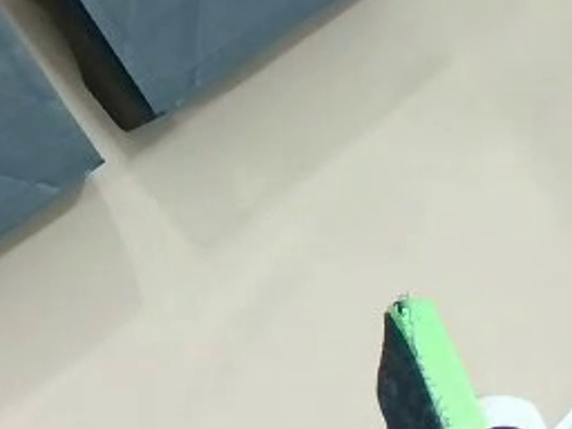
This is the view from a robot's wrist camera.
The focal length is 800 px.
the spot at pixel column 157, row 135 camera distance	45.3 cm
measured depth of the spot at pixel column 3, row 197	36.1 cm
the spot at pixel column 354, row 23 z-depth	50.1 cm
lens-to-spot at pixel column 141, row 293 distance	43.1 cm
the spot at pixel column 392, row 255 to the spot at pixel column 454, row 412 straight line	36.3 cm
